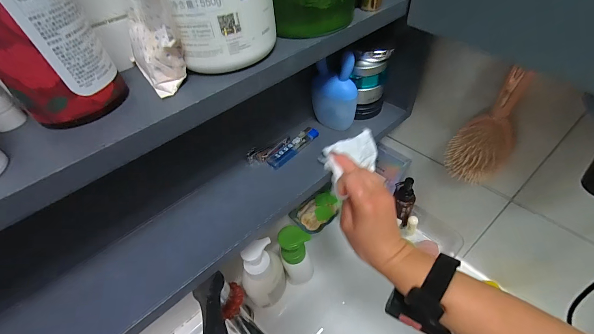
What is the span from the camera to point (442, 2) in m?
0.359

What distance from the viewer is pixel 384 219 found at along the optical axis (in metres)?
0.305

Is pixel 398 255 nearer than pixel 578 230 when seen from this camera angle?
Yes

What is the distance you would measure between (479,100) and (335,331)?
0.542 metres

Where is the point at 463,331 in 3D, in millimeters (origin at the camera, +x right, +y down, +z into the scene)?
(157, 156, 255)

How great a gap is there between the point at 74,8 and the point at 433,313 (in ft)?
1.268

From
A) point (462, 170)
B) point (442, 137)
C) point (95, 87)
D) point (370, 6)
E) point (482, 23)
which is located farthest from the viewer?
point (442, 137)

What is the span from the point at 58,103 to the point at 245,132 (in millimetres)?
225

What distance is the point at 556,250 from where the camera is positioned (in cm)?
40.5

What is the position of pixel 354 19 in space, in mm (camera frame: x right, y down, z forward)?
(58, -150, 274)

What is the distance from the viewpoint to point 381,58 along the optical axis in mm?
360

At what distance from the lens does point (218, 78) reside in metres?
0.217

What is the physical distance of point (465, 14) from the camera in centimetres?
34.7

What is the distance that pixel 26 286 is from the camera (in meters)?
0.264

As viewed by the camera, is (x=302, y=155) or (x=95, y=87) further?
(x=302, y=155)

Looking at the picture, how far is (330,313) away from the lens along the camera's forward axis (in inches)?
24.29

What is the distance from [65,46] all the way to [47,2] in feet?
0.073

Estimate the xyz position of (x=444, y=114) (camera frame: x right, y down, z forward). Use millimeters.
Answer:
(238, -85, 438)

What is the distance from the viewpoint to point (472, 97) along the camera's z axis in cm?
38.9

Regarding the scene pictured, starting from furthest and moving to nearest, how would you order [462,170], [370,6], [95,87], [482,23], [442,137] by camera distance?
[442,137]
[462,170]
[482,23]
[370,6]
[95,87]

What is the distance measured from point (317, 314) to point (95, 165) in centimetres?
58.9

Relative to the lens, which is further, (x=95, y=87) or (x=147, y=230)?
(x=147, y=230)

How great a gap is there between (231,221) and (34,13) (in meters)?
0.239
